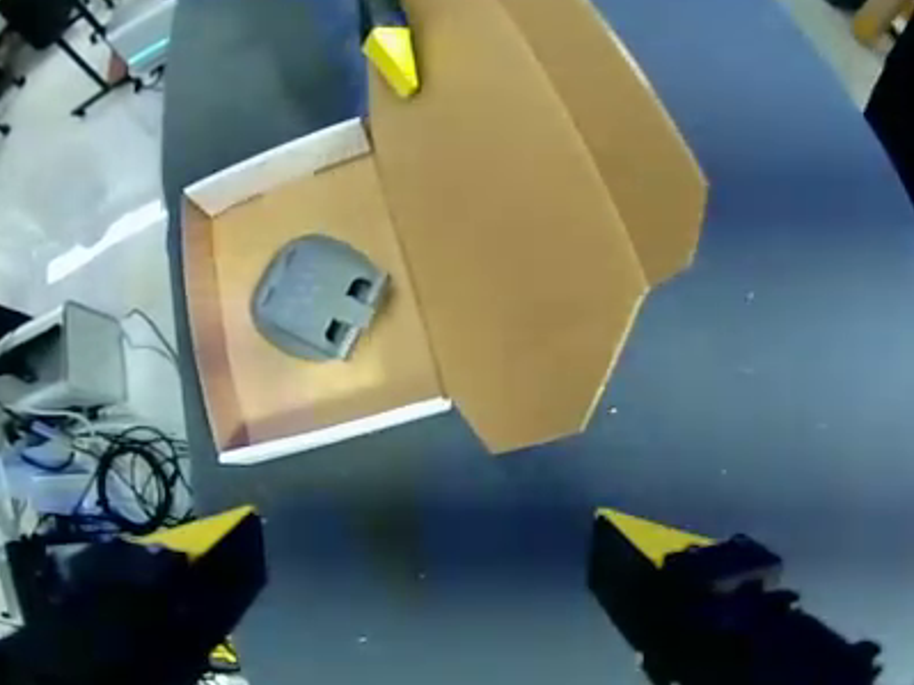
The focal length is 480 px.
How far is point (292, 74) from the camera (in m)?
0.378
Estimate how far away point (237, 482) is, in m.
0.303
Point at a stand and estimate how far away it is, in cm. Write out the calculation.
Position in the image: (321, 296)
Edges: (281, 350), (350, 245)
Size in the image = √((350 - 281)² + (350 - 245)²) = 126 px
True size ≈ 8.5 cm
Distance = focal length · true size / size in the image = 480 · 8.5 / 126 = 32.4 cm
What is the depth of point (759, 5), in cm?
34.8
